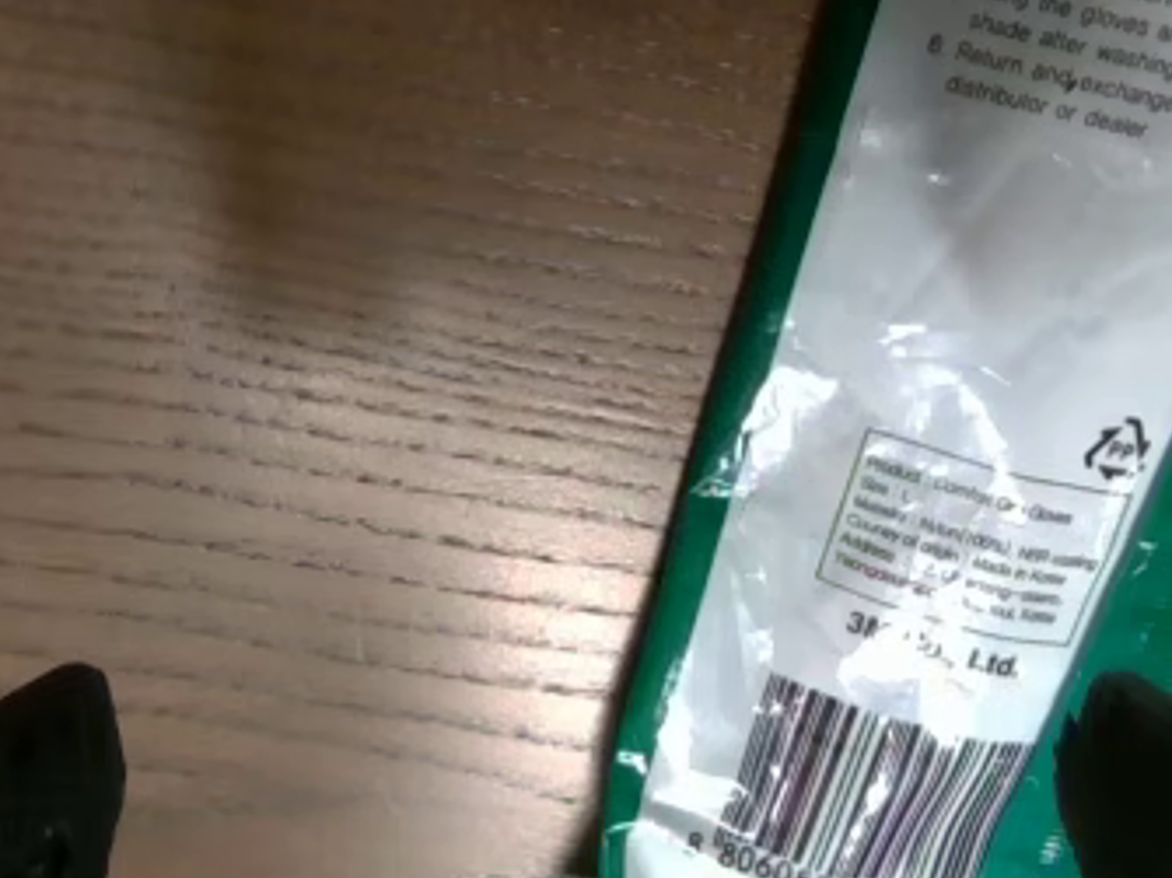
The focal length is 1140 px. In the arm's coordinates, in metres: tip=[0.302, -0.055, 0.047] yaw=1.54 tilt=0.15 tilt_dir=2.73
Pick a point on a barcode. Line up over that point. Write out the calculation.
Barcode: pixel (869, 802)
Going straight down, the gripper lands at: (555, 463)
Offset right in the picture ≈ 0.042 m
Offset up in the picture ≈ -0.046 m
Picture right, in the arm's axes = (cos(yaw), sin(yaw)) = (cos(1.54), sin(1.54)) = (0.031, 1.000)
Picture up, in the arm's axes = (-sin(yaw), cos(yaw)) = (-1.000, 0.031)
Move = offset right × picture right + offset up × picture up = 0.042 × (0.031, 1.000) + (-0.046) × (-1.000, 0.031) = (0.047, 0.041) m
Target = tip + move = (0.302, -0.055) + (0.047, 0.041) = (0.349, -0.014) m
Length of the move = √(0.047² + 0.041²) = 0.062 m
Lined up to begin with (within 0.02 m)? 0.062 ≥ 0.02, so no
